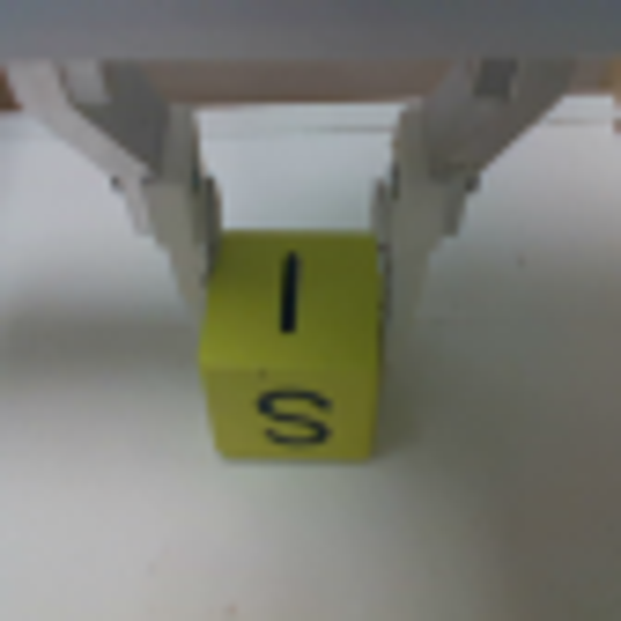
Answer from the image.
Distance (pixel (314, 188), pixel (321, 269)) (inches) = 2
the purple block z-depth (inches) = no purple block in view
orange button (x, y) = orange button not found
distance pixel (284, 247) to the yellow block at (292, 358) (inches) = 1
